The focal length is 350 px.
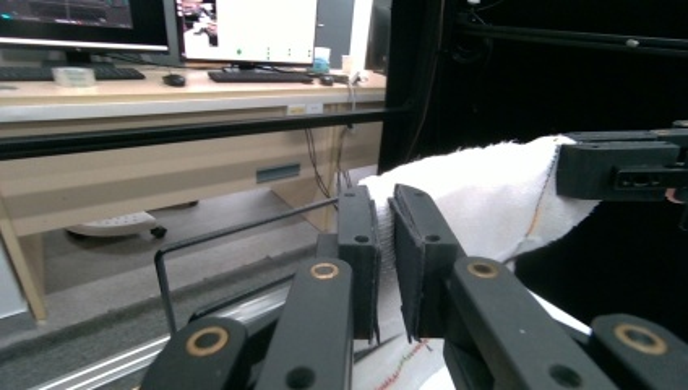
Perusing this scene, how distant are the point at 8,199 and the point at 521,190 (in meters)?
1.377

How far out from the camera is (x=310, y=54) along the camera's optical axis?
1727mm

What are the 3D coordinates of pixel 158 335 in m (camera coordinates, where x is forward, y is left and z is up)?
(1.187, 0.633, -0.476)

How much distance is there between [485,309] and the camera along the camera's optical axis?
58 mm

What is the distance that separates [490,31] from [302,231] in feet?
3.997

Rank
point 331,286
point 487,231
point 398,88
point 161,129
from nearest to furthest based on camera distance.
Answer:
point 331,286
point 487,231
point 161,129
point 398,88

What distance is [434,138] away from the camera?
4.925 feet

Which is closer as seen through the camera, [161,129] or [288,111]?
[161,129]

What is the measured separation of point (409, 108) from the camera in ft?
4.582

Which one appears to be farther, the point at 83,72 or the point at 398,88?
the point at 398,88

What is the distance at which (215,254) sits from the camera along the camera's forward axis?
5.256ft

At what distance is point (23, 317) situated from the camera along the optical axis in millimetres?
1164

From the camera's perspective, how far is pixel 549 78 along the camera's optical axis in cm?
117.6

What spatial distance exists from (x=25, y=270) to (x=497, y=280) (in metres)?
1.488

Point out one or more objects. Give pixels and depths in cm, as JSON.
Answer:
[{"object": "wooden desk", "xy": [164, 106], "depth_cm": 112.4}, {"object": "towel", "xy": [489, 190], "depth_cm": 14.2}]

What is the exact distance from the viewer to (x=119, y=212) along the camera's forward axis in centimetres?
122.2

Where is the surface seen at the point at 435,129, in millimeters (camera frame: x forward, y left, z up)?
(1476, -381, 276)

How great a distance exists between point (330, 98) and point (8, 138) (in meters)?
1.066
